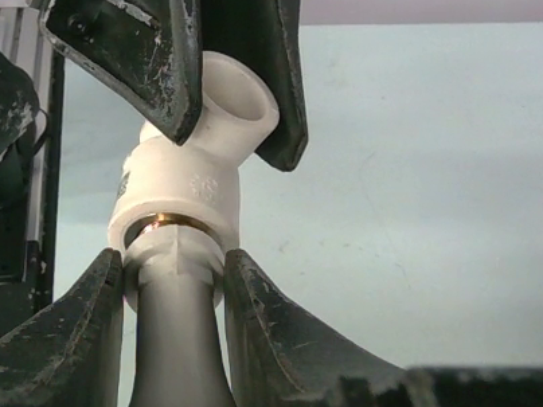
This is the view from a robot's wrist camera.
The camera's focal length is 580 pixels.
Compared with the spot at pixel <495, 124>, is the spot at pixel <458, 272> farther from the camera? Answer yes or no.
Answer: No.
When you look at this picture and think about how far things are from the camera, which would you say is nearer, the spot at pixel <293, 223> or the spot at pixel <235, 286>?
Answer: The spot at pixel <235, 286>.
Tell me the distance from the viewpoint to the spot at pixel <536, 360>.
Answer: 51.2 cm.
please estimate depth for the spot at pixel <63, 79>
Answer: 63.6 cm.
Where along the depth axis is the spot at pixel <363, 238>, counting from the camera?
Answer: 56.0 cm.
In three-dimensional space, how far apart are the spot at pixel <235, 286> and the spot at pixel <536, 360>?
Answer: 46.6 cm.
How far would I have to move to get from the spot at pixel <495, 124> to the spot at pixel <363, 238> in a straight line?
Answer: 24.6 cm.
